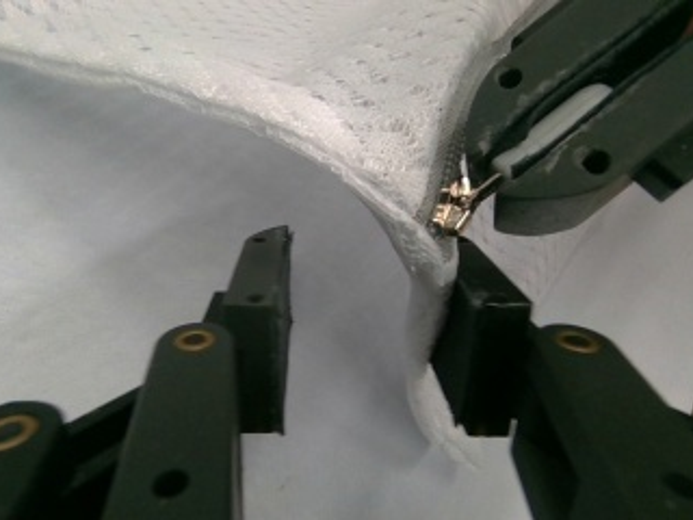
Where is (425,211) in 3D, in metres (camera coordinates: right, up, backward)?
(0.011, 0.007, -0.068)

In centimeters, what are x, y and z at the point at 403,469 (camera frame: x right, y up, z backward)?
(1.5, -5.5, -12.5)

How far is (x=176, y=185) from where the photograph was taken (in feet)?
0.397

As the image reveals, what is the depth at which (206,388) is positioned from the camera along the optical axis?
5.9cm

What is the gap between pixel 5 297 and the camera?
9.8 centimetres

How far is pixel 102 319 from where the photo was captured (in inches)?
4.13

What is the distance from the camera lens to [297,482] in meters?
0.112

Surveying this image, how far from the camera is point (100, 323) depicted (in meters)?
0.104

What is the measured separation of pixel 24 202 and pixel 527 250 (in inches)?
6.12

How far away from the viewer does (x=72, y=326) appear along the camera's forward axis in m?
0.102

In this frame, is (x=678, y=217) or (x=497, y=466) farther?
(x=678, y=217)

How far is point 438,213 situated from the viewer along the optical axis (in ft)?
0.223

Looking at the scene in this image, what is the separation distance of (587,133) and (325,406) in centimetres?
8.6

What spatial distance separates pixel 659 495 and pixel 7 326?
0.375 ft

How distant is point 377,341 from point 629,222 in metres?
0.138

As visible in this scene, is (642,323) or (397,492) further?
(642,323)
